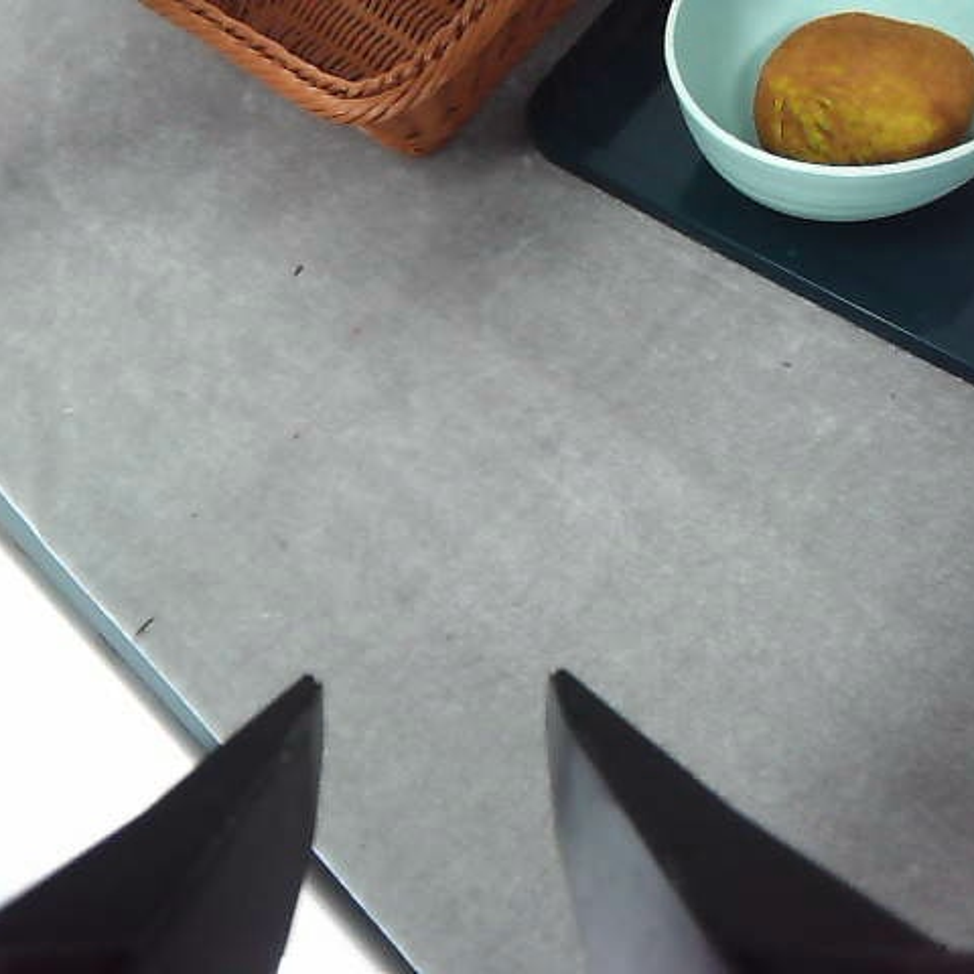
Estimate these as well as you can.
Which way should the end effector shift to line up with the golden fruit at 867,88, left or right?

Right

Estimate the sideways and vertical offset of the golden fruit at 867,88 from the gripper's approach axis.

Right by 13.8 cm / up by 8.4 cm

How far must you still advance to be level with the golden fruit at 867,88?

21.2 cm

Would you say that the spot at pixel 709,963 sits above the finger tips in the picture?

No

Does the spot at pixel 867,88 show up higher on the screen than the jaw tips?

Yes

